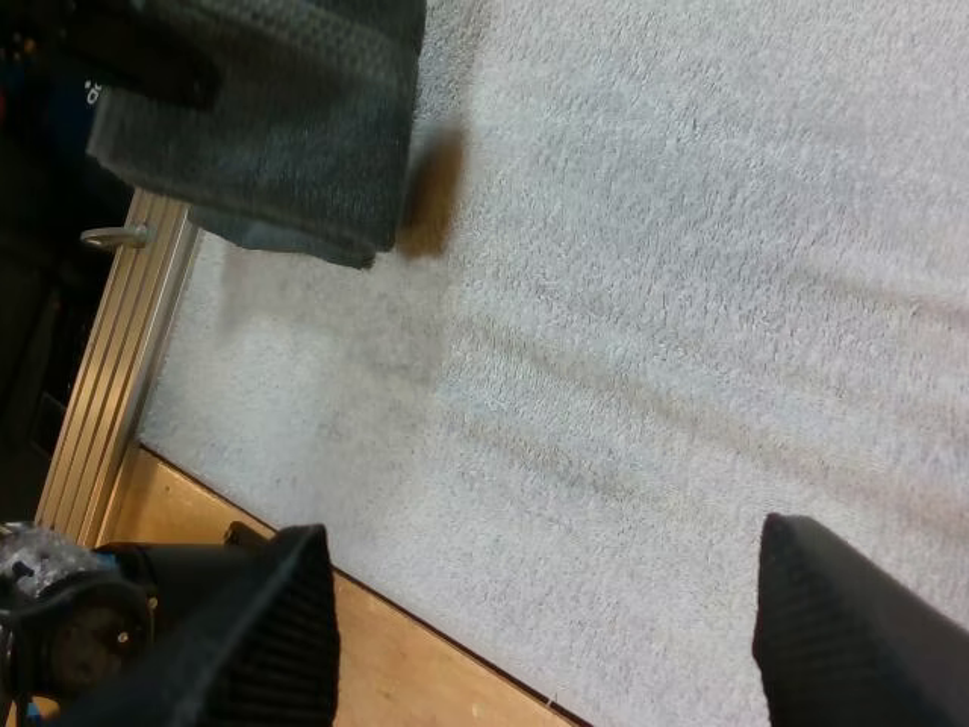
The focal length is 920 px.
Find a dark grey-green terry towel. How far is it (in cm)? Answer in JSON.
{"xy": [294, 167], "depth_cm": 45.4}
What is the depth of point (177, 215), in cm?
68.2
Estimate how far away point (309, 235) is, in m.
0.492
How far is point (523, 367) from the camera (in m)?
0.464
